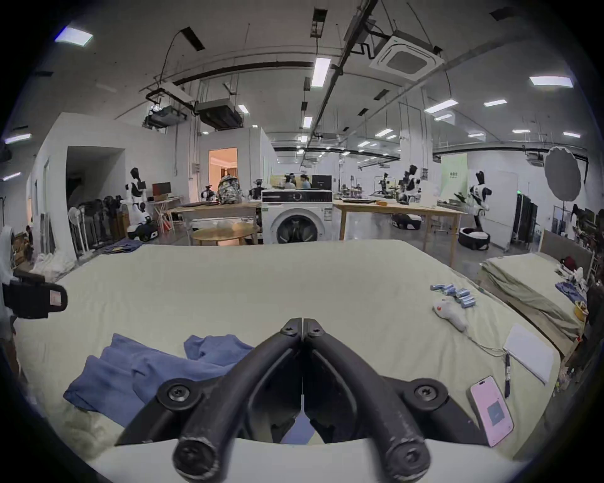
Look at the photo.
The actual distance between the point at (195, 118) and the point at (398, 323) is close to 7.41 meters.
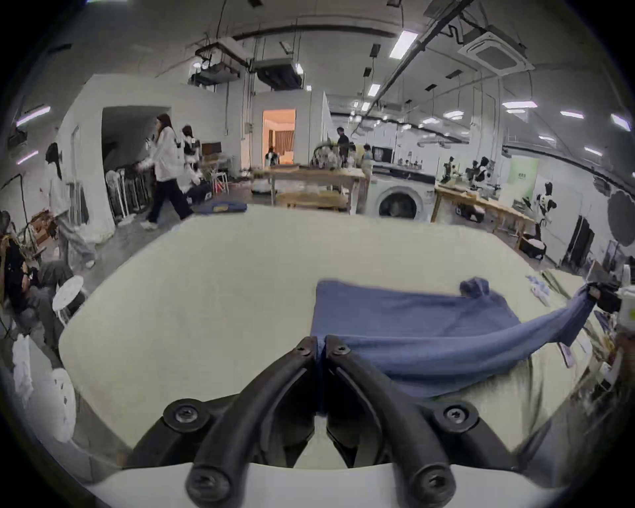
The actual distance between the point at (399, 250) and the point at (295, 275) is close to 0.42 meters.
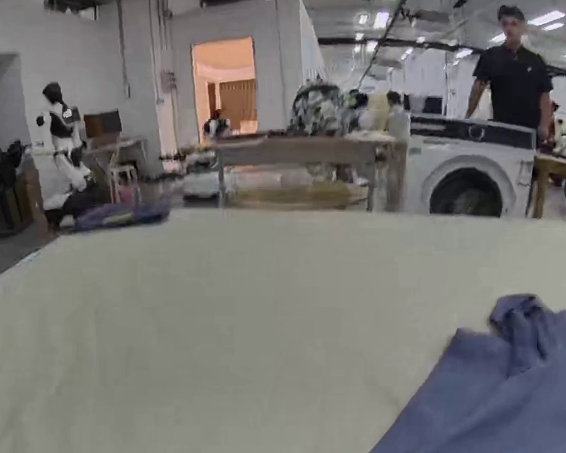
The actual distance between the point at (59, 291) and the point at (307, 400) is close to 0.49 meters.
